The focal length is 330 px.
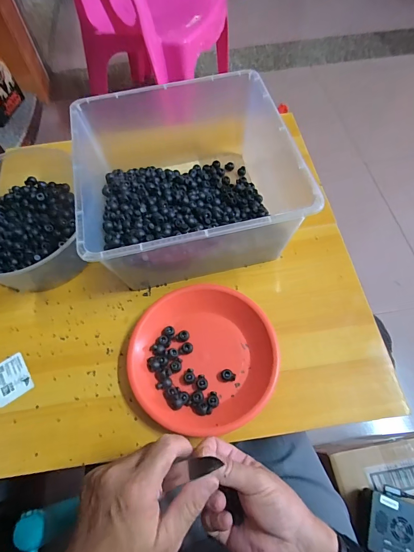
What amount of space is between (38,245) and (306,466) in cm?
52.7

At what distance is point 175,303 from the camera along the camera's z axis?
47.3 cm

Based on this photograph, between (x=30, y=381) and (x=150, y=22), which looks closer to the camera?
(x=30, y=381)

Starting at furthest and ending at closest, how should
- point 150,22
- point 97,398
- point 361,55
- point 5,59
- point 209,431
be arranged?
point 361,55 → point 5,59 → point 150,22 → point 97,398 → point 209,431

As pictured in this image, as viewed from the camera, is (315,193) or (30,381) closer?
(315,193)

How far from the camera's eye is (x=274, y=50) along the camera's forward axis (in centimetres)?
148.2

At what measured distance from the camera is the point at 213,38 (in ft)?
3.392

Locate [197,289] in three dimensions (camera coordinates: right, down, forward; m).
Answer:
(-0.013, 0.019, 0.477)

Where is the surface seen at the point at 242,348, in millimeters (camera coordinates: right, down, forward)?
(50, 102, 458)

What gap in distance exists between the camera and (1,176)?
0.617m

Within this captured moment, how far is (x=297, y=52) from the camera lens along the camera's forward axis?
1468 millimetres

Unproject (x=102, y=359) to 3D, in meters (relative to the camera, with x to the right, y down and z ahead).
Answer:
(-0.148, 0.118, 0.462)

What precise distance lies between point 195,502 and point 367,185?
106.3cm

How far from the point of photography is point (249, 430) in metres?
0.484

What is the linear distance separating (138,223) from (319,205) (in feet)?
0.796

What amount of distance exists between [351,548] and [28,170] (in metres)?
0.722

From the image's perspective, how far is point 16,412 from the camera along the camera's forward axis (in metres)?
0.430

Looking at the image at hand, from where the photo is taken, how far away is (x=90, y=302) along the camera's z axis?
50.0 centimetres

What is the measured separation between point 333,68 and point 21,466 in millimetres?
1744

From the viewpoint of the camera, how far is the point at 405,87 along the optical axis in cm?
136.0

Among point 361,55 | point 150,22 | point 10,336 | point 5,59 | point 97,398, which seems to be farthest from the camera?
point 361,55

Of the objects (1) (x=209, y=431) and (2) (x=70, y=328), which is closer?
(1) (x=209, y=431)

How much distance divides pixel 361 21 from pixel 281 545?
93.43 inches
